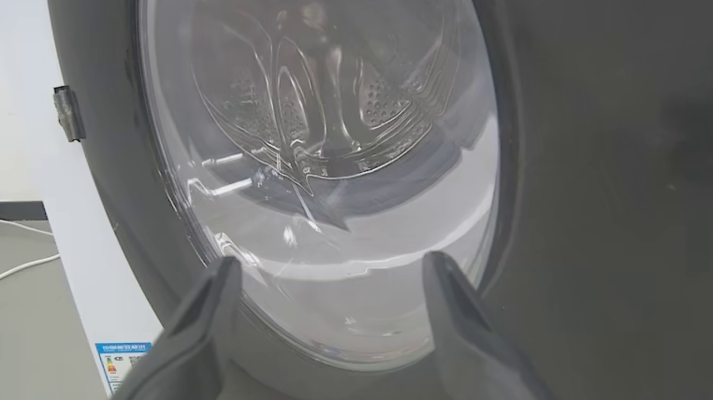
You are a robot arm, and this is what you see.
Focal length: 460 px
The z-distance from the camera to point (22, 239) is 102 centimetres.
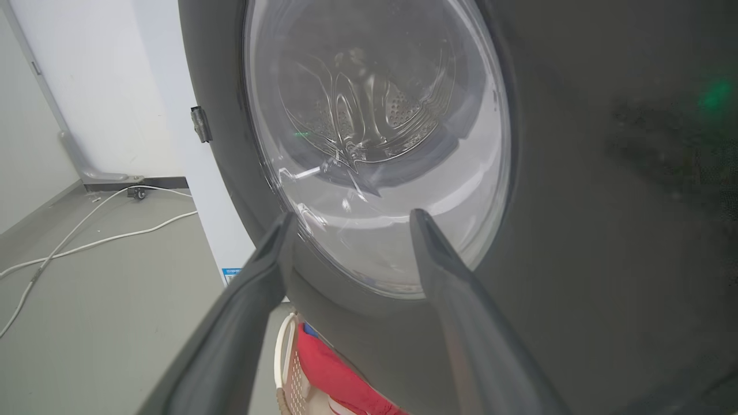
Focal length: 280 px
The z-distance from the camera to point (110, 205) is 100 centimetres.
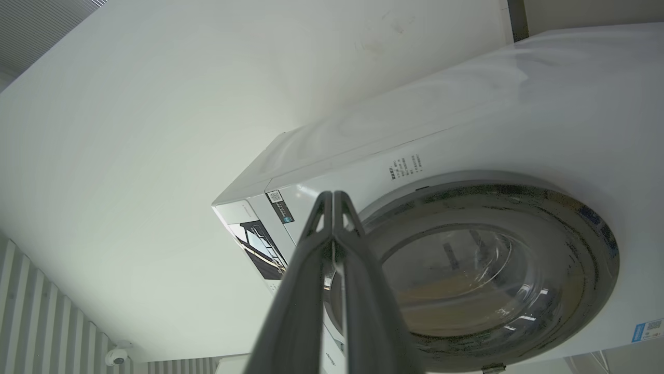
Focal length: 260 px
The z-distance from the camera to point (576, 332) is 45 centimetres.
